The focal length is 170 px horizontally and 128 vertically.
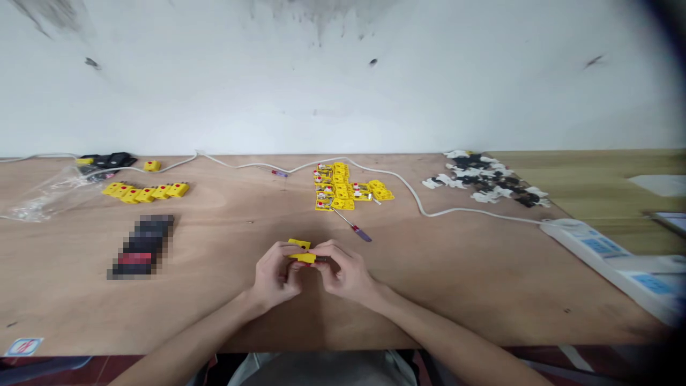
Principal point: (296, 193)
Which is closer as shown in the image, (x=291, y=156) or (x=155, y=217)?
(x=155, y=217)

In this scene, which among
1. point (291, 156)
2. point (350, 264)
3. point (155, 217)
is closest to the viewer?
point (350, 264)

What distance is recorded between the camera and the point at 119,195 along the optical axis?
464 millimetres

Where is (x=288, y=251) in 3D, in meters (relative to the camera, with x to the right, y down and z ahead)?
(-0.012, 0.120, 0.266)

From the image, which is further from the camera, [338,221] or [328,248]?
[338,221]

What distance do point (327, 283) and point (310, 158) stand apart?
0.467 metres

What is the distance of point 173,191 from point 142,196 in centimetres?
8.3

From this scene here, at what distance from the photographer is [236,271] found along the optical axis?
0.348 metres

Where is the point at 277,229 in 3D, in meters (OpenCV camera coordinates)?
(-0.044, 0.114, 0.404)

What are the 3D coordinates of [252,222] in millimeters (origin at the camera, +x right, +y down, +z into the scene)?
(-107, 93, 417)

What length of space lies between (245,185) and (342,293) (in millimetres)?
394

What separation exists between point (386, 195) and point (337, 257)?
0.300 meters

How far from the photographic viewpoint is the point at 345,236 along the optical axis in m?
0.387

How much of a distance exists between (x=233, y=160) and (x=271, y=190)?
0.698ft

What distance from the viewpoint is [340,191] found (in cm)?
46.0

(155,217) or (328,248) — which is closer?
(328,248)

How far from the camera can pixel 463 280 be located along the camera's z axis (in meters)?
0.325

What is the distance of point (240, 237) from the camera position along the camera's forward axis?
395mm

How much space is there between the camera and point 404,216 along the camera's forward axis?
0.424 metres

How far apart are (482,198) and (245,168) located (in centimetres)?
67.9

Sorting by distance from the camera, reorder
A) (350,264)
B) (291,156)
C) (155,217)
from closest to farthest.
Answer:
(350,264)
(155,217)
(291,156)

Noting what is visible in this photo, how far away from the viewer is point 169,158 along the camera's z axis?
0.581 metres

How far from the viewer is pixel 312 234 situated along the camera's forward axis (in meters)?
0.395
